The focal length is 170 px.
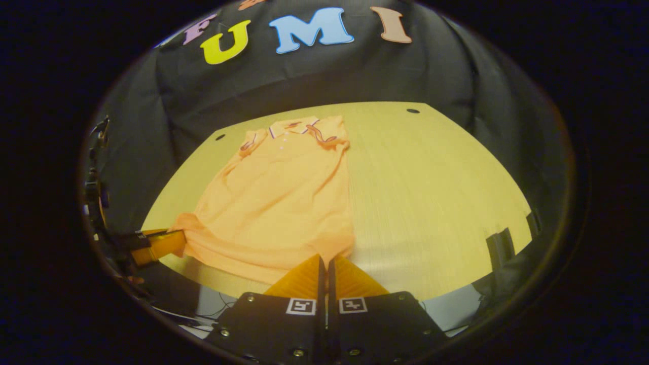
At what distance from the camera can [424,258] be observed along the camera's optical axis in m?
0.17

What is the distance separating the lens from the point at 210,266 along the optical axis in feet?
0.61

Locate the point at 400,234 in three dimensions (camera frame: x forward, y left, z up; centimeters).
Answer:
(20.5, -10.8, -7.9)

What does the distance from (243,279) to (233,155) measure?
0.40 m

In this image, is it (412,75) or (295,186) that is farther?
(412,75)

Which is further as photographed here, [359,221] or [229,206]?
[229,206]

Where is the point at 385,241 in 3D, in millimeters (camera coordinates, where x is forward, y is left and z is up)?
(204, -84, -86)

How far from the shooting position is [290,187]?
0.30 metres

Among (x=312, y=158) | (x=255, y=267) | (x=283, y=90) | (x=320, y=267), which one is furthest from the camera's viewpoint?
(x=283, y=90)

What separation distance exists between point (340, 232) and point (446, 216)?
7.00 inches

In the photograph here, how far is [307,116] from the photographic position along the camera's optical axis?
0.56 m

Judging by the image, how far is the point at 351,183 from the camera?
0.946ft

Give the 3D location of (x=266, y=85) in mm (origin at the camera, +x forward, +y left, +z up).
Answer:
(567, 268, 525)

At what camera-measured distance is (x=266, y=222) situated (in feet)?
0.82

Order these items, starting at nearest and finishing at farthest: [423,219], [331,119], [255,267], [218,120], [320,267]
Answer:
[320,267] < [255,267] < [423,219] < [331,119] < [218,120]

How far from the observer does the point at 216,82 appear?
0.51 meters

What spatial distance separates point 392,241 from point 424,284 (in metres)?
0.09

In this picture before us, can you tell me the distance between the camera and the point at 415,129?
0.40 metres

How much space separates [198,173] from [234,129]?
333mm

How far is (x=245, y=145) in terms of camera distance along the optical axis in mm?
398

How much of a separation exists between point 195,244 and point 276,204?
0.596 ft

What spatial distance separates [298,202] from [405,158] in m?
0.24

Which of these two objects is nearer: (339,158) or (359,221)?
(359,221)
